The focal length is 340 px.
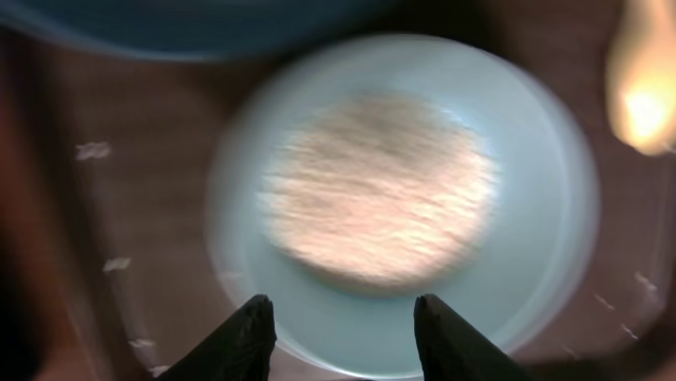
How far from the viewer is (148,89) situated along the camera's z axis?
0.147 meters

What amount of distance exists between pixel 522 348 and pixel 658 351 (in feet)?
0.216

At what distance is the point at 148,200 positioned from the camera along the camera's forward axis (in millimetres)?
160

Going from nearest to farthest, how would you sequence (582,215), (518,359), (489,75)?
(489,75), (582,215), (518,359)

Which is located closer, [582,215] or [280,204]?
[280,204]

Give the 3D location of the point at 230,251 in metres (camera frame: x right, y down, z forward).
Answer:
(-0.054, 0.029, 0.167)

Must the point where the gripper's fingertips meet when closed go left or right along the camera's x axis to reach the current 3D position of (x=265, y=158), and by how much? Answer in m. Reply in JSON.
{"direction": "left", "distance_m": 0.032}

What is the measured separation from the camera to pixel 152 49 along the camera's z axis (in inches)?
4.02

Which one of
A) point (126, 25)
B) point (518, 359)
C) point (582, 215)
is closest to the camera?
point (126, 25)

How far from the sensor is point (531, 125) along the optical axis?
146 mm

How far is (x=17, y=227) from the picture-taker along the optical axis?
164 millimetres

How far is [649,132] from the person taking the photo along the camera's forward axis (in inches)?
5.87

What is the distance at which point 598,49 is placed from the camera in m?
0.145

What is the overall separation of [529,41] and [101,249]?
0.712 ft

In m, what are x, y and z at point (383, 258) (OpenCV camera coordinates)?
(0.020, 0.031, 0.156)

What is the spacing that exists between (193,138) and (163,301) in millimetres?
87

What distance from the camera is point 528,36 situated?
0.143 meters

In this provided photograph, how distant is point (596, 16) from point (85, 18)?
18.9 cm

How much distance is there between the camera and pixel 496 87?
0.144 m

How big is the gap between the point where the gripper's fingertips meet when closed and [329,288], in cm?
5.8

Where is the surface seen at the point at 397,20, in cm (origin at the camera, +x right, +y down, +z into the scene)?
(2.4, -7.0, 14.1)

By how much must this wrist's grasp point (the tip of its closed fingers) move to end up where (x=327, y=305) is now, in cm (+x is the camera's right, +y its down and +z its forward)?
(-0.5, 1.6, 5.3)

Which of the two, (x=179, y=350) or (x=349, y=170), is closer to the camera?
(x=349, y=170)

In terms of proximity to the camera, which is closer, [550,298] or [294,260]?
[294,260]

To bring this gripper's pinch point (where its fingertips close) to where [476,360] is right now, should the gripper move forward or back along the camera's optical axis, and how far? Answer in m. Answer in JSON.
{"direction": "back", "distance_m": 0.036}

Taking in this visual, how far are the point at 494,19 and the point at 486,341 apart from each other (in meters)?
0.130
